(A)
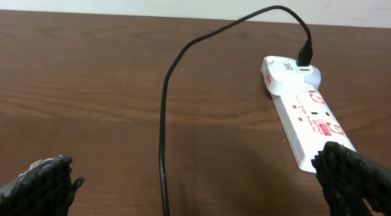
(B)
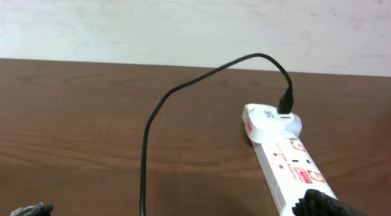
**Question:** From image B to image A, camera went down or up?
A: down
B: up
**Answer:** A

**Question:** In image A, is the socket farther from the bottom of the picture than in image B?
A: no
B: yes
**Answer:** B

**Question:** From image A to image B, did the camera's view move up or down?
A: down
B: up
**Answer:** B

